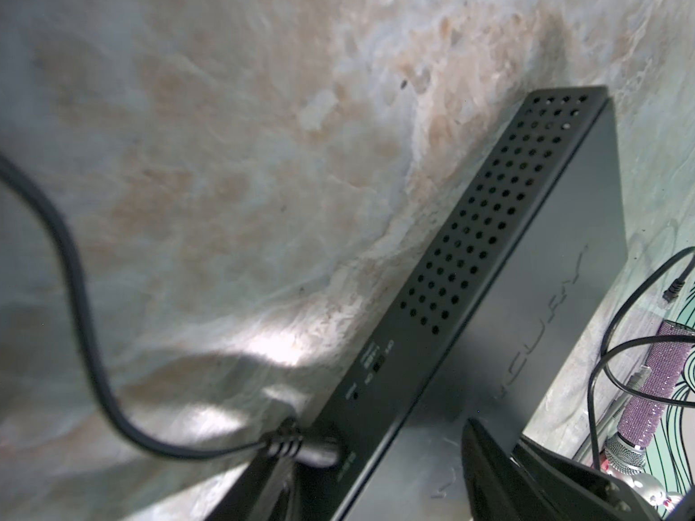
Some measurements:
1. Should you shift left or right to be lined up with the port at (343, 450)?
left
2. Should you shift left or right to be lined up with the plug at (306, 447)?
left
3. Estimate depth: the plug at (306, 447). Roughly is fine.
3 in
